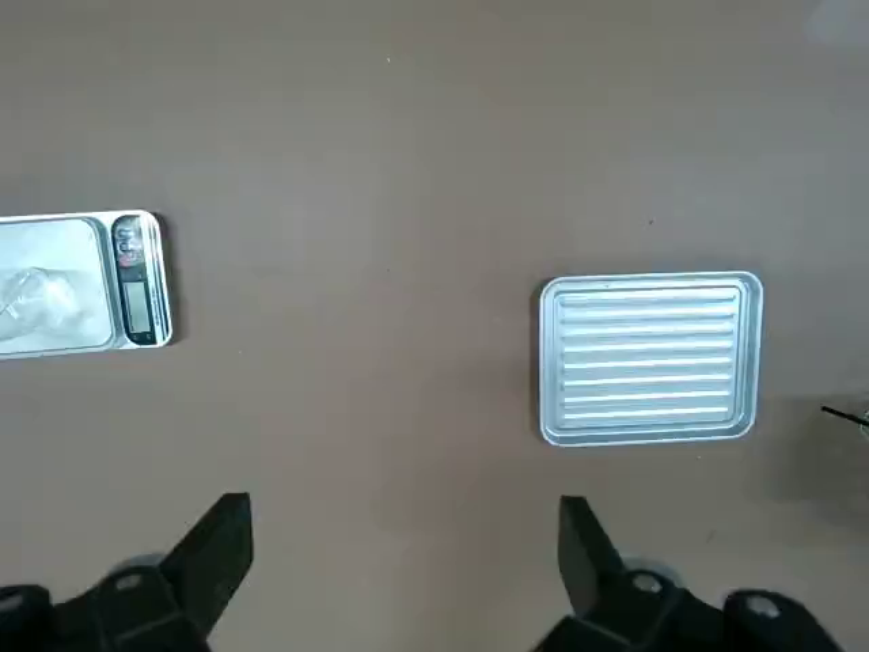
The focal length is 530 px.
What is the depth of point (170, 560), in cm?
10.8
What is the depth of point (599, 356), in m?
0.610
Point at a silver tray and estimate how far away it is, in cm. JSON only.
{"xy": [649, 356], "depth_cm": 61.2}
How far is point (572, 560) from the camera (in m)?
0.123
